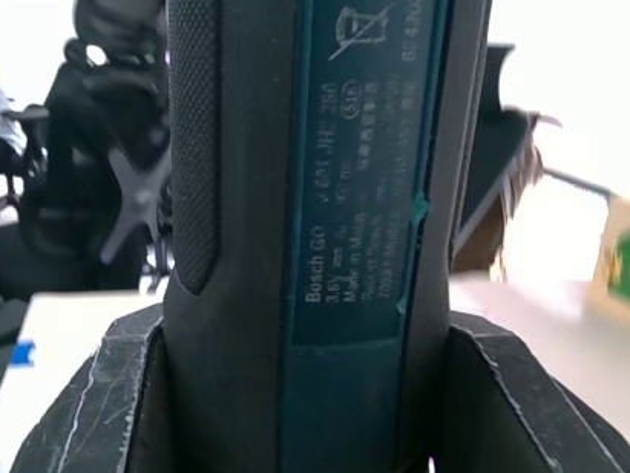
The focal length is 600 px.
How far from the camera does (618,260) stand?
659 millimetres

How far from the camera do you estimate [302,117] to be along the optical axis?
0.196 feet

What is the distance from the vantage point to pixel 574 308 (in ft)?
2.28

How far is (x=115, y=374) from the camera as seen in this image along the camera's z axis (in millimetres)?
68

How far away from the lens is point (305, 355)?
0.07 metres

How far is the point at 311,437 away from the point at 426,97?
0.134 feet

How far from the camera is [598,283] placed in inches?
26.83

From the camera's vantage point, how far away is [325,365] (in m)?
0.07

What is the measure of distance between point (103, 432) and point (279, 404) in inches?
0.80

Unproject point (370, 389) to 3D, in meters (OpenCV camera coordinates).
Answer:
(0.007, 0.018, 0.072)

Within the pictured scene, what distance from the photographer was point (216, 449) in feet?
0.24

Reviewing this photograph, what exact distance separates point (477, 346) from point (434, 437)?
17 millimetres

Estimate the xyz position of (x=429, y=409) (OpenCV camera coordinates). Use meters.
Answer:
(0.015, 0.023, 0.080)

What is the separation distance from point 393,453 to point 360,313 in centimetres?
2.2

